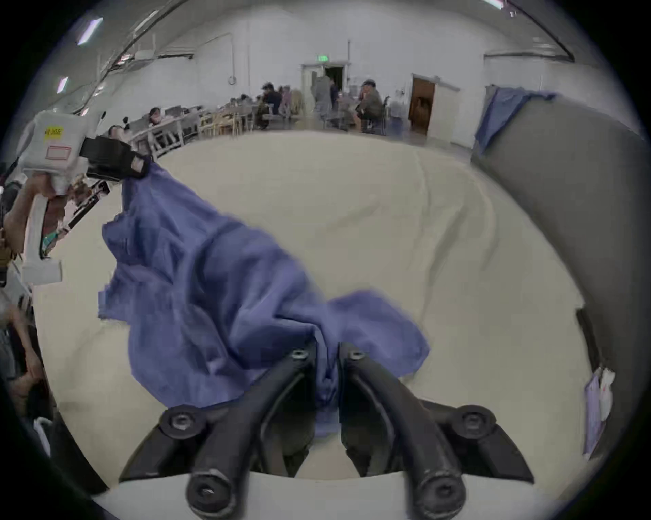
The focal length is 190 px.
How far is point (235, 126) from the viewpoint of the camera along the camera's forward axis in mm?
3931

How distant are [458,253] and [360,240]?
0.575 ft

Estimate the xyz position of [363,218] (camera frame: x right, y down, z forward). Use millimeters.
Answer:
(67, -73, 336)

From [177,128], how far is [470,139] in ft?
25.687

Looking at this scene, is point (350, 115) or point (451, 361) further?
point (350, 115)

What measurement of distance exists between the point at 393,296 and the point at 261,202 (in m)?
0.305

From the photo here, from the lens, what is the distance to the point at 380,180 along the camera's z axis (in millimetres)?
472

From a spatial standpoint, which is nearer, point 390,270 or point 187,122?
point 390,270

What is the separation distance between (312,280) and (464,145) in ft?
25.606

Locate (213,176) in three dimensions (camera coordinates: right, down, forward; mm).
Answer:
(-350, -261, 504)

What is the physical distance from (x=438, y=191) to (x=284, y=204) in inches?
16.13

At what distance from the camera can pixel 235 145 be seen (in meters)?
0.817

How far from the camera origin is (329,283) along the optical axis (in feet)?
0.774

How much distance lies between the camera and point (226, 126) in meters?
3.922

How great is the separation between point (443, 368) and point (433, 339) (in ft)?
0.116

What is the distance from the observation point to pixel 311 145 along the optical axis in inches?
28.96

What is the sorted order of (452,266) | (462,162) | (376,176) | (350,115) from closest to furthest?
(452,266) < (376,176) < (462,162) < (350,115)

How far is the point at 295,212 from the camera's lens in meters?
0.345

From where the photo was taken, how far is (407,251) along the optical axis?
280mm

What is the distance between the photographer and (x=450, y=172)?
0.614 m

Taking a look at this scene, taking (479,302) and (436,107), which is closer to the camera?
(479,302)

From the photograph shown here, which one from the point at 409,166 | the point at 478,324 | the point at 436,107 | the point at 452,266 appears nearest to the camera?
the point at 478,324

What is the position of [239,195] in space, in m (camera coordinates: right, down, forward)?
(-0.194, -0.146, 0.397)
